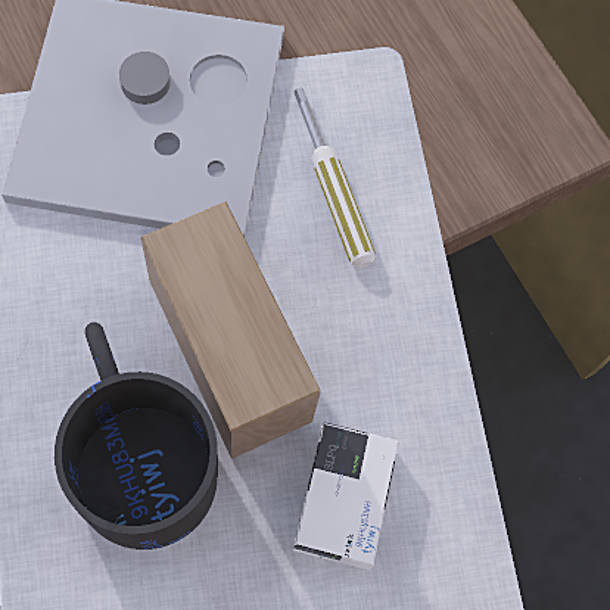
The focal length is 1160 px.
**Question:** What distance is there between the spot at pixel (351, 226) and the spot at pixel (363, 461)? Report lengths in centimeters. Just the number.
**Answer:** 14

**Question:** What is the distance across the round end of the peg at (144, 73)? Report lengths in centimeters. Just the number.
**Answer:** 3

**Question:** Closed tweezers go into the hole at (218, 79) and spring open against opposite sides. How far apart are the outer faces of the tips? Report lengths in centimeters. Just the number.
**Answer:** 3

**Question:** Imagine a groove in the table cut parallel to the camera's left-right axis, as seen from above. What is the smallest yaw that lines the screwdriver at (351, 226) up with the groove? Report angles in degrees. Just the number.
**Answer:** 71

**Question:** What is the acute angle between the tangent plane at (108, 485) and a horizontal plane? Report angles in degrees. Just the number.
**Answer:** 0

